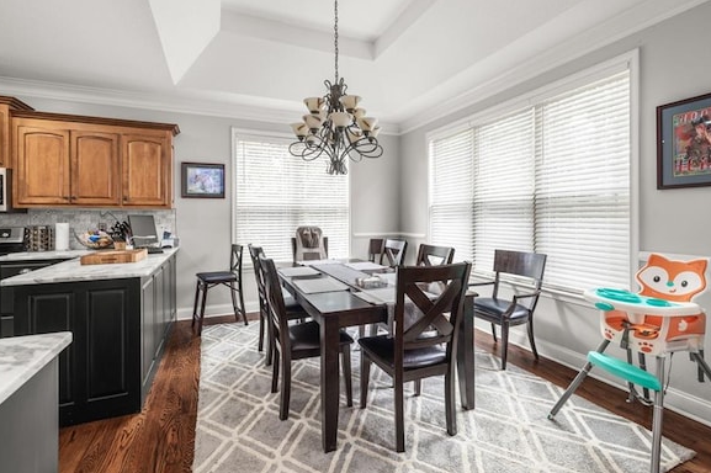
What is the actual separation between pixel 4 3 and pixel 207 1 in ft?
4.39

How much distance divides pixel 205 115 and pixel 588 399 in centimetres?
483

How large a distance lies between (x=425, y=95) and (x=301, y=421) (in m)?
3.65

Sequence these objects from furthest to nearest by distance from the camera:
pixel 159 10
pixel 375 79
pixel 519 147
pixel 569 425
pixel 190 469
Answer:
pixel 375 79, pixel 519 147, pixel 159 10, pixel 569 425, pixel 190 469

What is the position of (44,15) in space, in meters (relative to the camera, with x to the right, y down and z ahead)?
(-2.28, -1.63, 2.69)

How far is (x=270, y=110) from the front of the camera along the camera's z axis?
4.79 metres

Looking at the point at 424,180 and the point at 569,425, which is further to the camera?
the point at 424,180

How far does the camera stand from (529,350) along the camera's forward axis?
350 centimetres

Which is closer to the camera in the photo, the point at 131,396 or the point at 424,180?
the point at 131,396

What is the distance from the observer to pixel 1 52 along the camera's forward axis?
323cm

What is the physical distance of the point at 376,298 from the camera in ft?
7.16

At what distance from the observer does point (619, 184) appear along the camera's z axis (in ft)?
8.99

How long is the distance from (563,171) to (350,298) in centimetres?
226

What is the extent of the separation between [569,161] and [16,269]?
4.94 meters

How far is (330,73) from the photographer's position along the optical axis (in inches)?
160

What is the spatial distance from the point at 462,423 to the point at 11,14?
4.22m

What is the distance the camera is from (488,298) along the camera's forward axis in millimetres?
3484

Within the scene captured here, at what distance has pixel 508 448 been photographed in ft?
6.65

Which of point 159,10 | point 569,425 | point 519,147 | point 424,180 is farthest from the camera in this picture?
point 424,180

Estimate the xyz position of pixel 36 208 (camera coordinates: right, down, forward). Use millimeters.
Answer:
(-3404, -298, 3941)

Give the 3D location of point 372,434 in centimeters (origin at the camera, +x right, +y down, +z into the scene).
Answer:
(10, 115, 216)

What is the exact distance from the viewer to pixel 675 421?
2290mm

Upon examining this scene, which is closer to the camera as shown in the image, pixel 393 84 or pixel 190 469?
pixel 190 469
